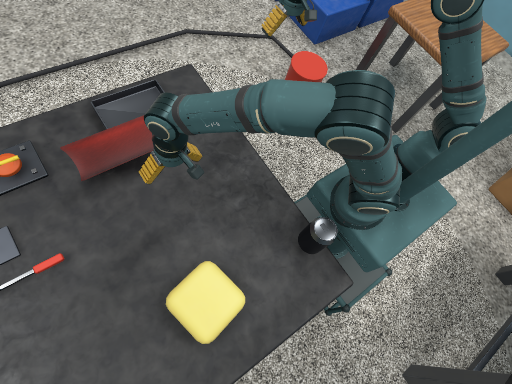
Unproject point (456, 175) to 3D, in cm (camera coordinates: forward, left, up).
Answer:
(235.2, -147.6, 12.1)

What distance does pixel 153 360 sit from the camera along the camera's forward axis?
76.4 centimetres

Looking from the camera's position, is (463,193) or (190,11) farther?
(190,11)

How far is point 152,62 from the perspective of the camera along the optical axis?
222.7 centimetres

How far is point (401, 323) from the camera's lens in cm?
180.1

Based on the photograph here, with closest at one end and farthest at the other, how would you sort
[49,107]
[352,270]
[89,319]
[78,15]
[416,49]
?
[89,319] < [352,270] < [49,107] < [78,15] < [416,49]

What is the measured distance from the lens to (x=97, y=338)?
76.0 centimetres

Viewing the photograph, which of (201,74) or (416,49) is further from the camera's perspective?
(416,49)

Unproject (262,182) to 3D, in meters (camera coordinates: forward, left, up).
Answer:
(1.026, -0.021, 0.031)

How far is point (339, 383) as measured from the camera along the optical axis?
5.273 feet

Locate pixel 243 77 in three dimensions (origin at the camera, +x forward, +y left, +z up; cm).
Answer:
(233.7, 9.1, 83.8)

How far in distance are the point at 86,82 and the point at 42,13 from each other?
26.85 inches

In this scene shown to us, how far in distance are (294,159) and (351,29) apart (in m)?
1.48

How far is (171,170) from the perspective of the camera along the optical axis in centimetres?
98.0

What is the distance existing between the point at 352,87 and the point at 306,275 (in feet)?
2.11

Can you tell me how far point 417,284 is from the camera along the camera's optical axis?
1.92m

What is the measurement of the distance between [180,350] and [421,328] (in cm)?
157.1

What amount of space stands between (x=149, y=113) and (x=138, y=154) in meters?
0.42

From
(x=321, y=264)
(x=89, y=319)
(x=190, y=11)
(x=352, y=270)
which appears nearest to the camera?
(x=89, y=319)

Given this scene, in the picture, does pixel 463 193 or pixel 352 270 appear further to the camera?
pixel 463 193

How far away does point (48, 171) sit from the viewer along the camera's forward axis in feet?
2.96

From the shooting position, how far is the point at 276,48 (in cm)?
253.5

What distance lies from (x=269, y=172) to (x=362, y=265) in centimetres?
40.2
